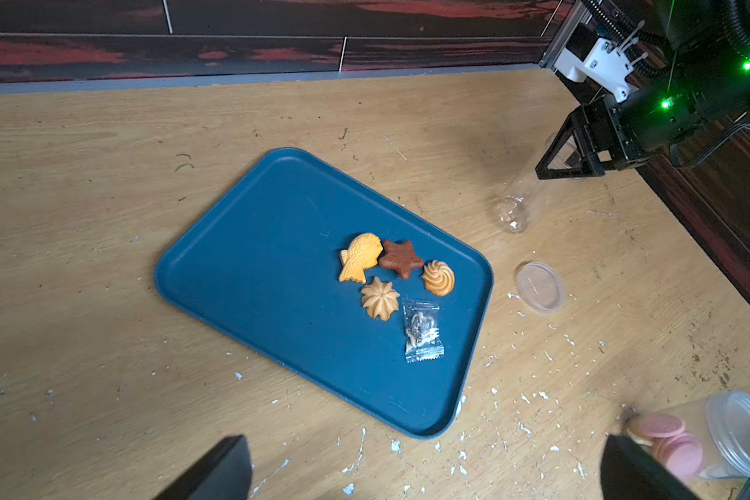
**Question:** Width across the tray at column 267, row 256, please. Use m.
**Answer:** 0.220 m

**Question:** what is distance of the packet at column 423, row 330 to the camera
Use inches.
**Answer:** 15.1 in

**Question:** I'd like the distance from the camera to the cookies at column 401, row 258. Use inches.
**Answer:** 16.4 in

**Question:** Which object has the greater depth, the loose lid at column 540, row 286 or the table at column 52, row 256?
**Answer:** The loose lid

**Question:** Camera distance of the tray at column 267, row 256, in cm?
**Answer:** 38.3 cm

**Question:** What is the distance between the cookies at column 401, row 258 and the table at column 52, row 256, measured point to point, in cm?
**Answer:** 31.6 cm

